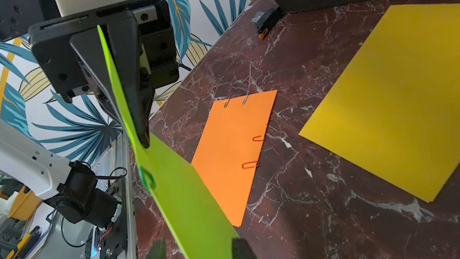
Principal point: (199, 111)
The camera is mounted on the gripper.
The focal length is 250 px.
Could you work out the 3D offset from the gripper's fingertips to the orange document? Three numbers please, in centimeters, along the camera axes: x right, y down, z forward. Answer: (5.4, 1.1, 32.6)
